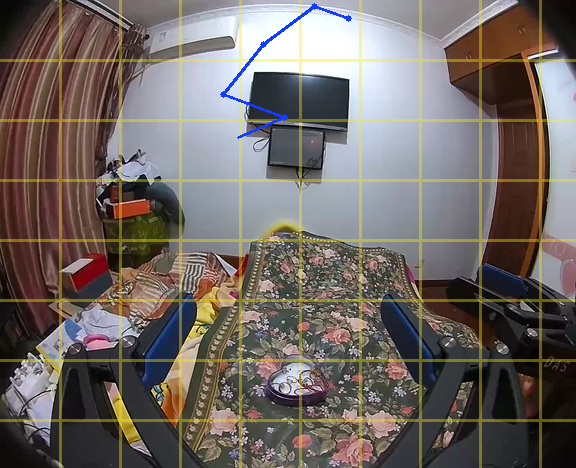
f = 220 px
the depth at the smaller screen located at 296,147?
1.52 m

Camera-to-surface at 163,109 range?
1.50 m

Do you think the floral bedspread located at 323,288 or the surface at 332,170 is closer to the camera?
the floral bedspread located at 323,288

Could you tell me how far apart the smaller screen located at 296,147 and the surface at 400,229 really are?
1.10 m

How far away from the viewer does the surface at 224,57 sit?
1.39 m

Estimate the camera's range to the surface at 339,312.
0.53 m

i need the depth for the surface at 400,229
1.74 m

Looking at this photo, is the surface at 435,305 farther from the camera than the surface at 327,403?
yes

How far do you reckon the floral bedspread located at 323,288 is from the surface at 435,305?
1.51 m

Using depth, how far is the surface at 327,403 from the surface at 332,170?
1.57 m

